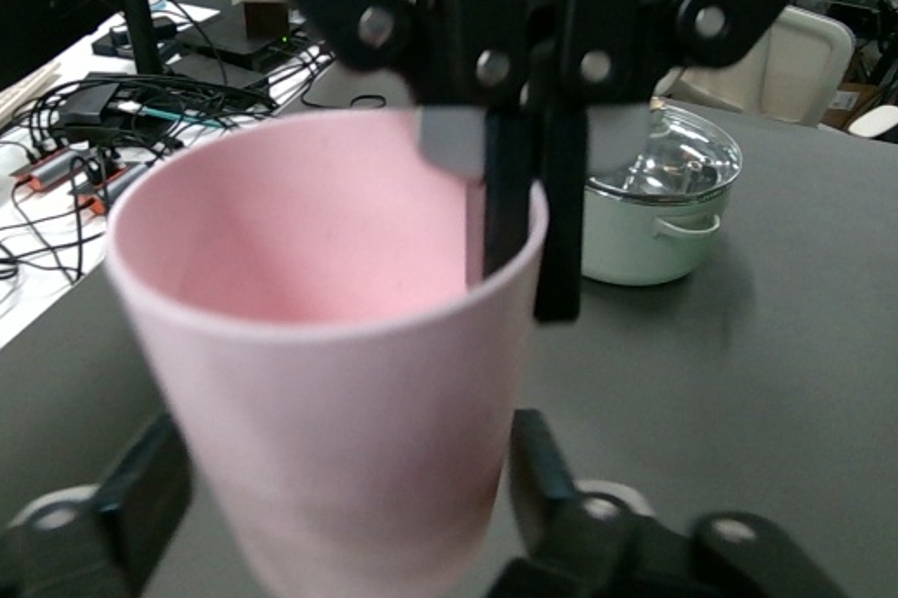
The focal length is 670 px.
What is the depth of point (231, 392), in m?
0.09
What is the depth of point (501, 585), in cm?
8.6
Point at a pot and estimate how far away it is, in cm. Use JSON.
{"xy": [654, 212], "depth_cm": 72.1}
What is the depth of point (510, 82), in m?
0.11
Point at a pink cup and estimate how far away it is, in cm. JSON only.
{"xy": [335, 371], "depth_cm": 8.4}
